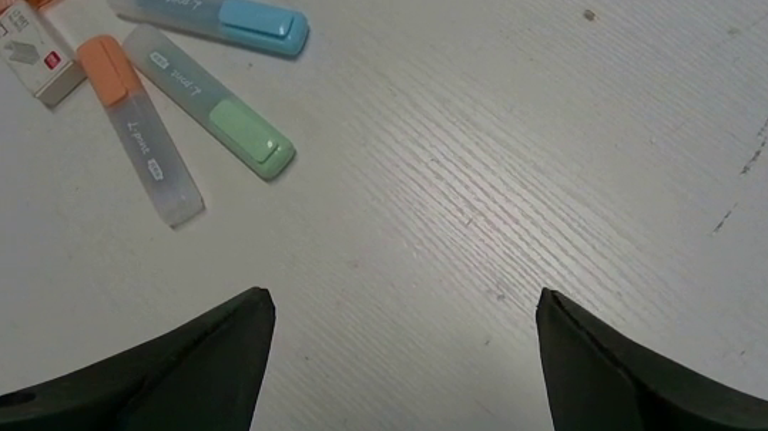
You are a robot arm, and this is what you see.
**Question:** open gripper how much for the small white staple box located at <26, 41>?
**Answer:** I'd say 1.2 inches.

